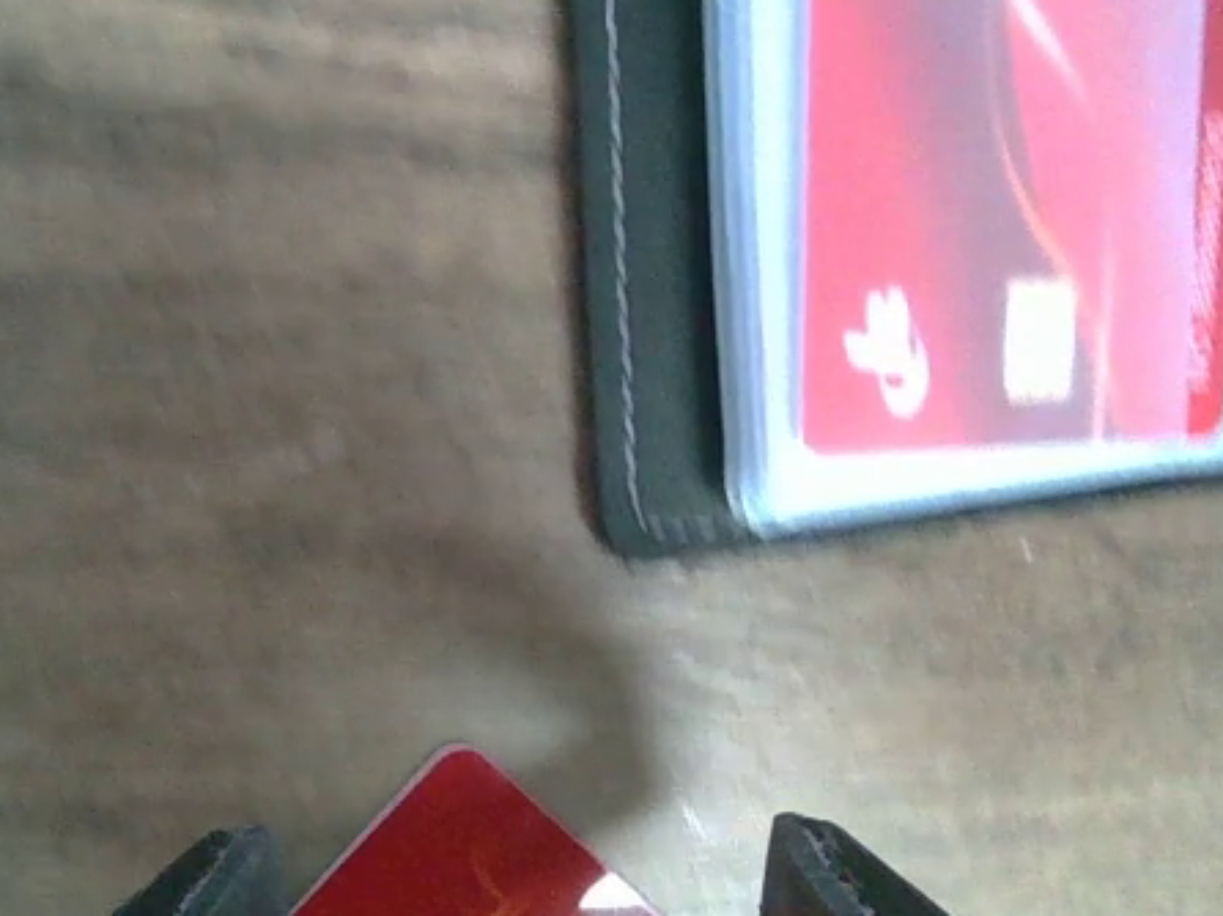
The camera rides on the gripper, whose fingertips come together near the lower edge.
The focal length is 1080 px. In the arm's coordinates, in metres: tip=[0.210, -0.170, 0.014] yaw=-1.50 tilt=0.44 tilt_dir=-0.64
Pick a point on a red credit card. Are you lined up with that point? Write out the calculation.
Red credit card: pixel (1029, 1)
Spot straight below the gripper: (497, 847)
Gap right in the image ≈ 0.049 m
Gap up in the image ≈ 0.079 m
Image right, in the arm's axes = (cos(yaw), sin(yaw)) = (cos(-1.50), sin(-1.50)) = (0.071, -0.997)
Image up, in the arm's axes = (-sin(yaw), cos(yaw)) = (0.997, 0.071)
Move = gap right × image right + gap up × image up = 0.049 × (0.071, -0.997) + 0.079 × (0.997, 0.071) = (0.082, -0.043) m
Target = tip + move = (0.210, -0.170) + (0.082, -0.043) = (0.292, -0.213) m
Distance to move = √(0.082² + (-0.043)²) = 0.093 m
Lined up (within 0.02 m)? 0.093 ≥ 0.02, so no
